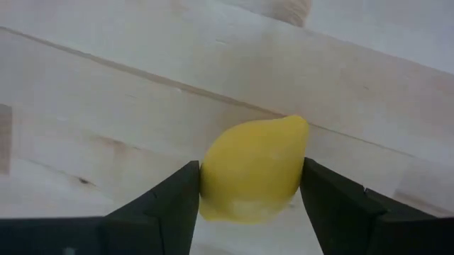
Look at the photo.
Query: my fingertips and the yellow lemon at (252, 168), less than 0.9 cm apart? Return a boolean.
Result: false
